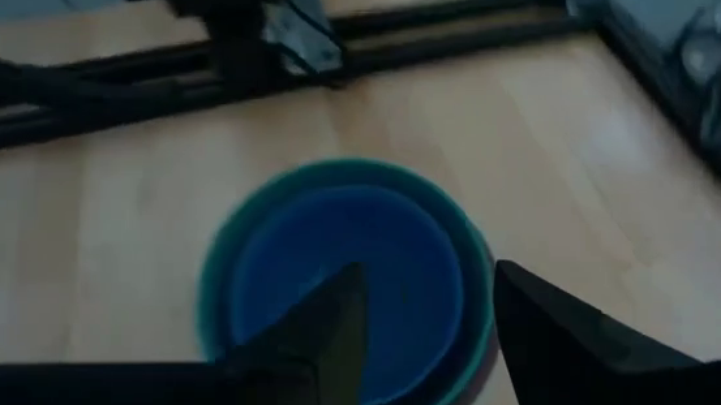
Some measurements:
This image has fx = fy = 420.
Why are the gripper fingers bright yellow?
They aren't yellow; they're black.
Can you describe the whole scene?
Round blue and teal containers, like nested bowls, sit on a pale wooden surface. Two dark gripper fingers reach in from the bottom edge, and black bars and cables run along the top. The picture is dim and somewhat blurry.
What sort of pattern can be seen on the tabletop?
It has a light wood look with faint bands of slightly different shades.
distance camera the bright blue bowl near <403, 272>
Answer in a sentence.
I'd say 23.8 centimetres.
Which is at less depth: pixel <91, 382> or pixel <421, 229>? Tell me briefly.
Looks like pixel <91, 382>.
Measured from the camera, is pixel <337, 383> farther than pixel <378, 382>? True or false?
False.
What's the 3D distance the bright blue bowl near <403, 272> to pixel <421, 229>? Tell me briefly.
About 2.7 centimetres apart.
